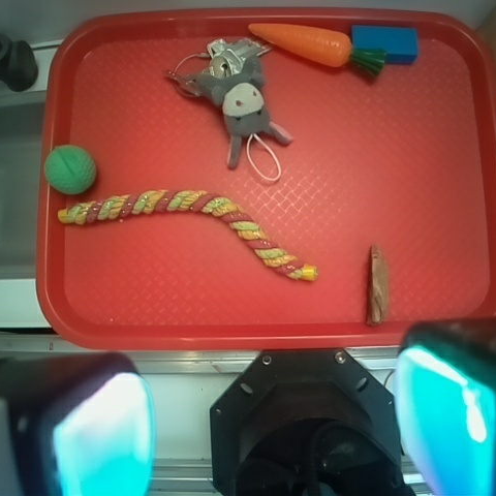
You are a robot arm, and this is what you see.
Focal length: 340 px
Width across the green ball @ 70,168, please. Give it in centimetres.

about 3.9 centimetres

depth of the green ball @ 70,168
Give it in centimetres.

about 26.4 centimetres

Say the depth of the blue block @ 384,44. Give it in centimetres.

about 29.9 centimetres

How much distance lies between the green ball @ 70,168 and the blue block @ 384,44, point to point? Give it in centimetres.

about 29.2 centimetres

